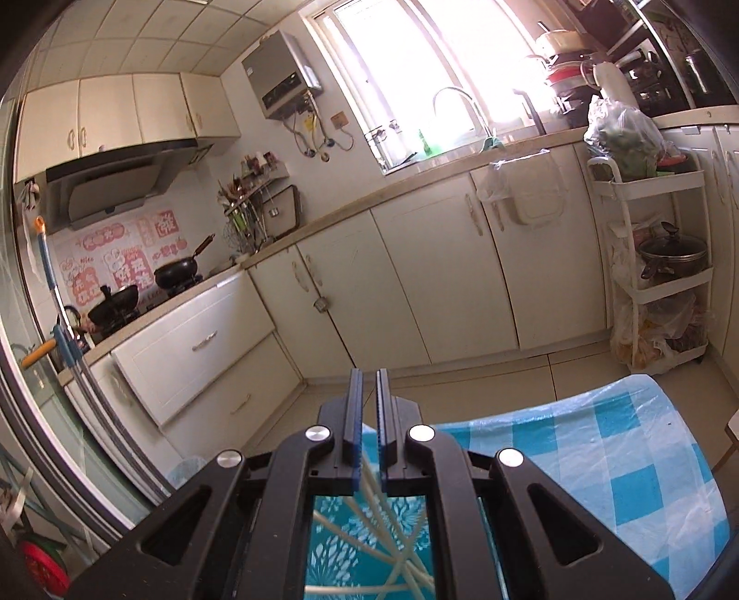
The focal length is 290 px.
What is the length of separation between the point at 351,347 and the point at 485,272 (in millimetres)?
672

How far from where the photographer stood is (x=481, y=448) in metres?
0.296

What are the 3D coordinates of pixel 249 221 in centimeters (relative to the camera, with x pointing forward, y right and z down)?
(163.6, -76.6, -55.7)

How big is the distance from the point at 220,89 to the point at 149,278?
142.4cm

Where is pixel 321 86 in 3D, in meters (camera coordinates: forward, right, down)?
(1.231, -0.277, -1.263)

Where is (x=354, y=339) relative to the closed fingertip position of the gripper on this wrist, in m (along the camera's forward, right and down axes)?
(1.110, -0.071, 0.098)

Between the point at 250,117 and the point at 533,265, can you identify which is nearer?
the point at 533,265

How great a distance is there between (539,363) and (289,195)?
1.567m

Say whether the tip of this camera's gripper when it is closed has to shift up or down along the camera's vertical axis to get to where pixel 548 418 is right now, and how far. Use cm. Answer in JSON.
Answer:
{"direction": "down", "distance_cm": 10.0}

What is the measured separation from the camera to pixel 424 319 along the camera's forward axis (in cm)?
106.3

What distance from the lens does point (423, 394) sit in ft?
3.583

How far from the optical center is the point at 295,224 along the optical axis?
156.3 cm

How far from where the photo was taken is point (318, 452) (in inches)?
2.89

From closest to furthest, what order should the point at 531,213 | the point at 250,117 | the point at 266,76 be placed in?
the point at 531,213 < the point at 266,76 < the point at 250,117

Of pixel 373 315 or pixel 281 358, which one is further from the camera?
pixel 281 358

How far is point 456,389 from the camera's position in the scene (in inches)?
40.68

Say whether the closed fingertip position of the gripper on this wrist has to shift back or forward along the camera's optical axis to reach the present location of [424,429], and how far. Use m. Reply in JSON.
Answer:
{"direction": "back", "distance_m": 0.049}

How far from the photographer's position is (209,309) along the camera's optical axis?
106.0cm

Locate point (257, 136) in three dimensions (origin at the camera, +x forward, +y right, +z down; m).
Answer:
(1.486, -0.727, -1.114)

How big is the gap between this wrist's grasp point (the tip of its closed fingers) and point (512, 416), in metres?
0.282

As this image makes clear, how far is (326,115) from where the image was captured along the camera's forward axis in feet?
4.318

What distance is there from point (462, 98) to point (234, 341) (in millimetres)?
1606

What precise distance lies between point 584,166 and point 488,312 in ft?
2.008

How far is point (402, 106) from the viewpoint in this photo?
121.6 centimetres

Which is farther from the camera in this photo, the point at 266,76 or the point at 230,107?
the point at 230,107

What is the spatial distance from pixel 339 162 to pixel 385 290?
853 millimetres

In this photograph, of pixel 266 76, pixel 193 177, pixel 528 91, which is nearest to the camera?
pixel 528 91
